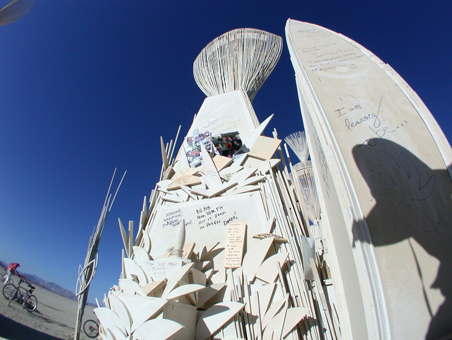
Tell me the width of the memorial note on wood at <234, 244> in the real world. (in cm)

10.7

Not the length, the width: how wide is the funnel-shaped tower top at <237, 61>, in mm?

1023

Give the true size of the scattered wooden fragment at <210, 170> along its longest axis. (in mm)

376

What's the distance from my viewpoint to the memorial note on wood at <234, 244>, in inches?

64.0

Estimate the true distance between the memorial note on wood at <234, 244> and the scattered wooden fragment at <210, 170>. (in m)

0.673

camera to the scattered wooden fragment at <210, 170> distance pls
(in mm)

2093

